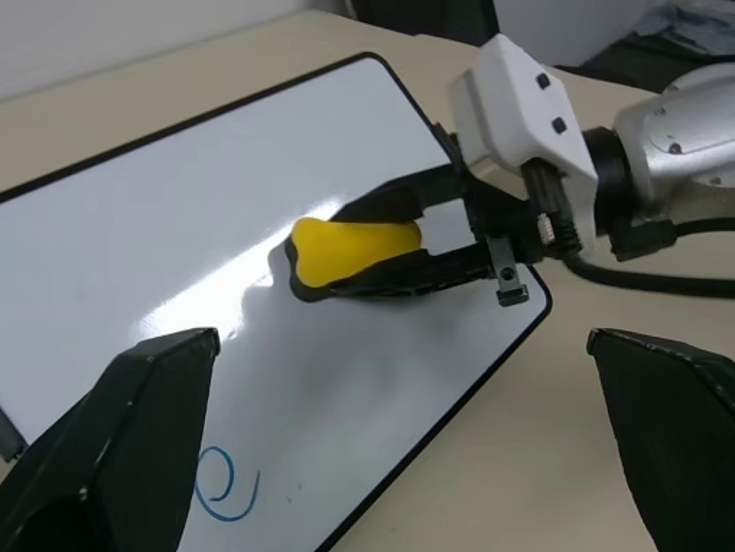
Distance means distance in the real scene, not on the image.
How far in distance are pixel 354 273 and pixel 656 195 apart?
0.435 feet

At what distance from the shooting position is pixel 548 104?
19.4 cm

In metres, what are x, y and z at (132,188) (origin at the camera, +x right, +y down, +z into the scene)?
(-0.106, -0.039, 0.255)

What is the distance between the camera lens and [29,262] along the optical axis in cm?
22.2

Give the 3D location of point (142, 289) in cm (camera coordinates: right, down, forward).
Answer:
(-9.5, 0.6, 23.9)

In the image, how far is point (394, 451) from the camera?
26.8 cm

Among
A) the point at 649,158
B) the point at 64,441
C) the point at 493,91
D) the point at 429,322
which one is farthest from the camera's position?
the point at 429,322

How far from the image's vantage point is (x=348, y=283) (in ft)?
0.88

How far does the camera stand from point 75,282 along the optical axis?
227 mm

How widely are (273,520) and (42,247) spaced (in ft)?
0.48

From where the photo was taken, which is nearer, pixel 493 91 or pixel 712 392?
pixel 712 392

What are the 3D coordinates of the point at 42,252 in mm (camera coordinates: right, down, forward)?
(-131, -9, 225)

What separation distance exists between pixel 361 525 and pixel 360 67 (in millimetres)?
262

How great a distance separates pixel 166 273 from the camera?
246 millimetres

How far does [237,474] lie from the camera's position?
23.0 cm

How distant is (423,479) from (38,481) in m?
0.24

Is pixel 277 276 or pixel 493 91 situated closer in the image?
pixel 493 91

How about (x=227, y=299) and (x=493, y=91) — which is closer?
(x=493, y=91)

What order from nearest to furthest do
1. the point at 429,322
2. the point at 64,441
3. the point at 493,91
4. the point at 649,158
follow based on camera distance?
1. the point at 64,441
2. the point at 493,91
3. the point at 649,158
4. the point at 429,322

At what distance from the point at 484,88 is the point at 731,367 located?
5.53 inches

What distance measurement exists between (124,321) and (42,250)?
43mm

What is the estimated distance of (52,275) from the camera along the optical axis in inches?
8.82

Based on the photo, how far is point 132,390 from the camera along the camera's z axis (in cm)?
7.0
